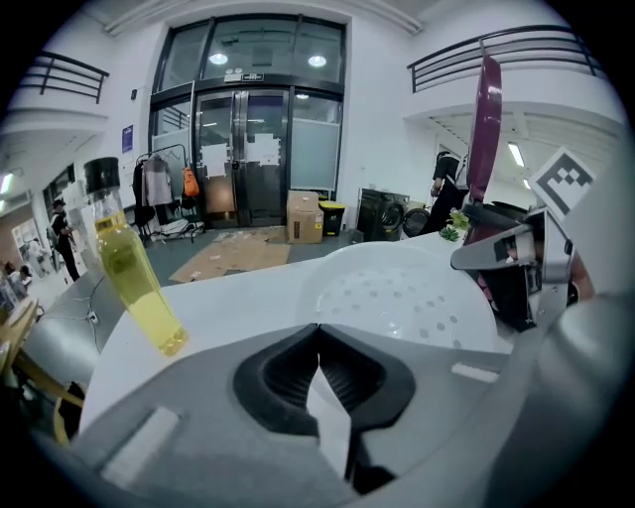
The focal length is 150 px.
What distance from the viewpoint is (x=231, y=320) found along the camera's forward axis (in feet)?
0.550

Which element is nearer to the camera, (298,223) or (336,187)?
(298,223)

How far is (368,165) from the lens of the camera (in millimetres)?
2325

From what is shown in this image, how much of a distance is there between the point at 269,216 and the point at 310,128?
1.718 m

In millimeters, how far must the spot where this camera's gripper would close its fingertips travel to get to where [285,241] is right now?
2088

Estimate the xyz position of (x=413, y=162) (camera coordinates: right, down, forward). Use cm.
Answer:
(199.8, -183.2, 245.5)

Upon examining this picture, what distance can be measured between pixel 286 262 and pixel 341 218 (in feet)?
4.077

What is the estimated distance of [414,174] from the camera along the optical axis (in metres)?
2.581

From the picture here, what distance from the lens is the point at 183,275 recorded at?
1272mm

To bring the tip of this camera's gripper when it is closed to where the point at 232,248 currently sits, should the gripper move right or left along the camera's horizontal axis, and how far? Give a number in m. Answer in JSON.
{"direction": "left", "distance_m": 1.110}

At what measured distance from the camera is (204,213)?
7.540ft

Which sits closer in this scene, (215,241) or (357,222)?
(215,241)

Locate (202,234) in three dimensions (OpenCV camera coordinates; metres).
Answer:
(-1.924, -0.297, 2.208)

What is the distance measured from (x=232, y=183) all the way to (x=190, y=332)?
272.2cm

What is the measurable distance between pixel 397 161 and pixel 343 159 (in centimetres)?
110.8

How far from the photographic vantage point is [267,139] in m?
2.031

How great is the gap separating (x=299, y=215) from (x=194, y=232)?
70.94 inches

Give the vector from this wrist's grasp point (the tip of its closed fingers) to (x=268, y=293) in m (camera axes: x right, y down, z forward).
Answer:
(-0.080, 0.010, 0.111)

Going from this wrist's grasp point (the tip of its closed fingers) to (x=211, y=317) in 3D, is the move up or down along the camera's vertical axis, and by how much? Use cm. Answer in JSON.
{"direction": "down", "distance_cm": 3.5}

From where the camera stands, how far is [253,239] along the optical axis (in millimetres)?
2141

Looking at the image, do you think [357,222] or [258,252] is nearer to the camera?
[258,252]

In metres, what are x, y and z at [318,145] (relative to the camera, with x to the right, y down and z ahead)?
(0.067, -1.856, 2.276)

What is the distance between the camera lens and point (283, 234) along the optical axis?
236.3 cm

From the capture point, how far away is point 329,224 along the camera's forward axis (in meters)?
2.374

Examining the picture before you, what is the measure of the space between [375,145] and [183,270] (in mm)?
3369
